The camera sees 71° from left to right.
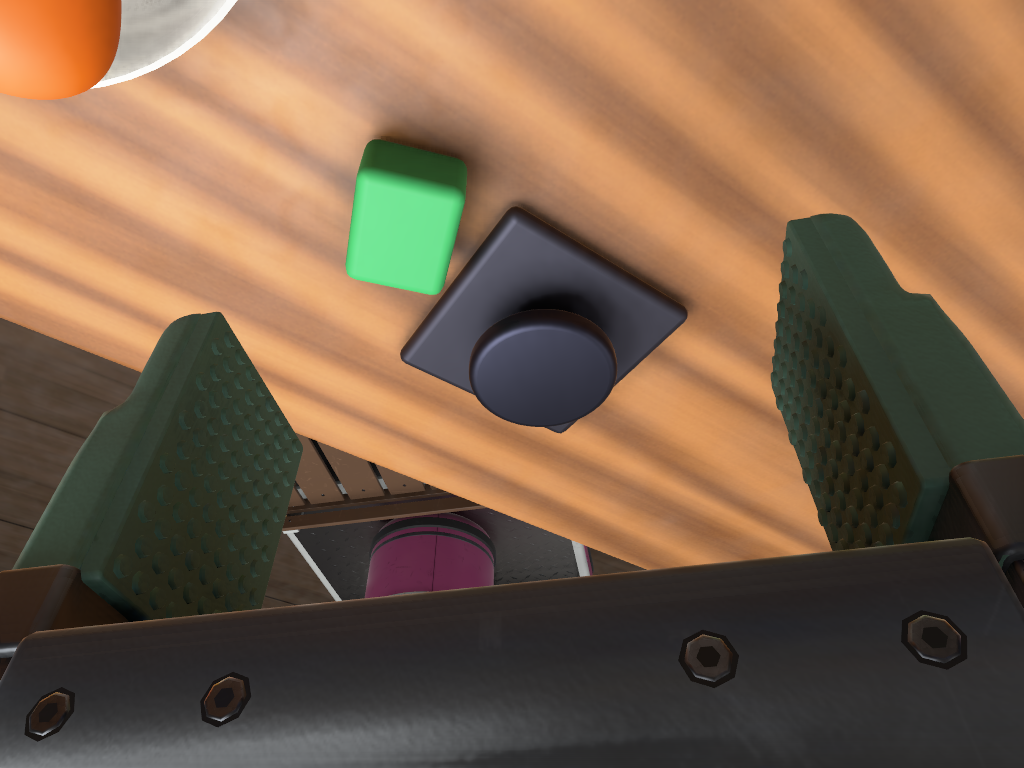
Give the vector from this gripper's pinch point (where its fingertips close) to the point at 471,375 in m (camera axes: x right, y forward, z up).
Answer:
(-0.017, 0.183, -0.003)

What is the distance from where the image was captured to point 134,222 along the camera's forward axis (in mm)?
298

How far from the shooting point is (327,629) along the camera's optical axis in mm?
68

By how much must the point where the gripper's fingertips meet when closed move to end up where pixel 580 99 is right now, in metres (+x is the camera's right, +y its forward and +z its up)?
(0.026, 0.133, 0.099)

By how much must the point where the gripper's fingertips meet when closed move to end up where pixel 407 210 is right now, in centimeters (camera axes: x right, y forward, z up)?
(-3.8, 13.1, 5.7)

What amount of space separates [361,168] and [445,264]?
0.157 feet

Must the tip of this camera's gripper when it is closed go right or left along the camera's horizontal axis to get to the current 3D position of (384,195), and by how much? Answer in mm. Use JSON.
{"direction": "left", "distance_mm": 46}

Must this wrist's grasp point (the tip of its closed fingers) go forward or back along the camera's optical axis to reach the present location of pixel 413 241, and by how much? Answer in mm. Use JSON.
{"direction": "forward", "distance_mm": 140}

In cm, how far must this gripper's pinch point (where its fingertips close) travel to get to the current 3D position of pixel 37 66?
12.9

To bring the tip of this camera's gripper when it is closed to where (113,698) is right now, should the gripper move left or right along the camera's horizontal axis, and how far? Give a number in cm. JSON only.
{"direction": "left", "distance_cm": 3.7}

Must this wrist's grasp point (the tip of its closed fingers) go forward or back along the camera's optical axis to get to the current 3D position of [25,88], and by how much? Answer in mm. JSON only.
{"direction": "forward", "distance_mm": 35}

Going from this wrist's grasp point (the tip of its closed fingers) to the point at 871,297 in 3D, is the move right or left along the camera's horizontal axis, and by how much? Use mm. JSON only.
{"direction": "right", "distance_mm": 48}

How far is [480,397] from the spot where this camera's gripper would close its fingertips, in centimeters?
19.2

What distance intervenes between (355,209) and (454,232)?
0.04 meters

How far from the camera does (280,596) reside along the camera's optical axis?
6.443 ft

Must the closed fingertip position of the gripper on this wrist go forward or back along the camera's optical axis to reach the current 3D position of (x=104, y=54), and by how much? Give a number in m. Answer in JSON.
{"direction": "forward", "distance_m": 0.041}

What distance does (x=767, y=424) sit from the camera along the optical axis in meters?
0.39

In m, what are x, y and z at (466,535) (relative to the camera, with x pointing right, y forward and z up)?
(-0.079, 1.233, -0.261)

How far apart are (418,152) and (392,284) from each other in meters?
0.05

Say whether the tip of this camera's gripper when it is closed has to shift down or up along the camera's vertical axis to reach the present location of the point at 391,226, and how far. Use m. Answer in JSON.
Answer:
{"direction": "up", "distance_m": 0.052}
